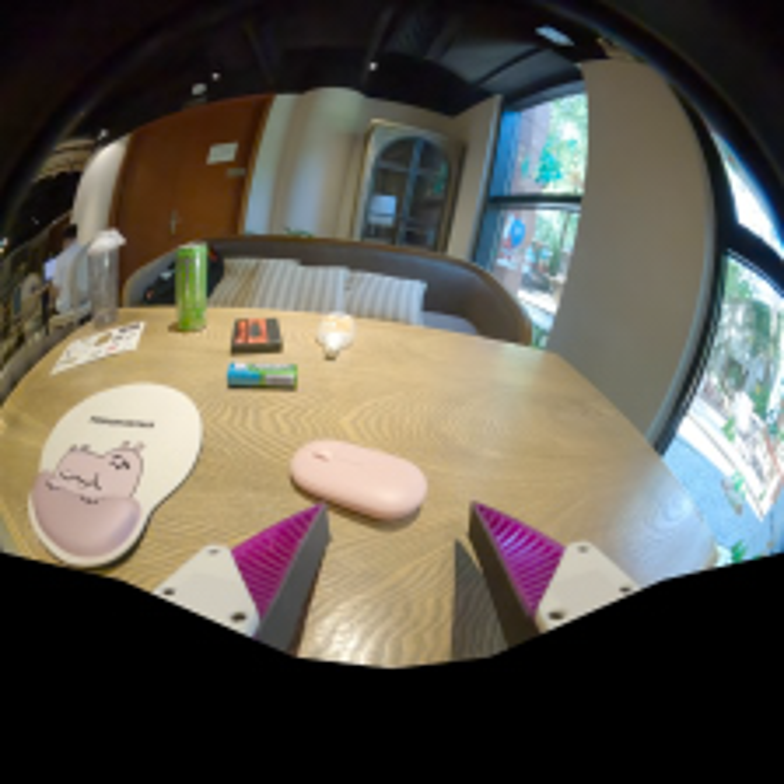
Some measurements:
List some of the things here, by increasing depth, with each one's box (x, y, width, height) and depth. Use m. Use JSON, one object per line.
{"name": "pink computer mouse", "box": [290, 441, 137, 81], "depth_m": 0.215}
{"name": "green blue battery", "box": [228, 364, 70, 24], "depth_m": 0.316}
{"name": "green can", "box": [175, 242, 31, 90], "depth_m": 0.378}
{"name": "black red box", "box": [231, 318, 53, 36], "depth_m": 0.422}
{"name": "striped cushion", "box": [256, 262, 90, 50], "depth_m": 1.178}
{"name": "striped cushion", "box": [210, 259, 56, 49], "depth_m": 1.216}
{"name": "striped cushion", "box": [346, 273, 81, 53], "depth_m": 1.230}
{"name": "brown sofa", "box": [122, 234, 410, 112], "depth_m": 1.415}
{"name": "glass door cabinet", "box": [354, 122, 108, 130], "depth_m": 2.127}

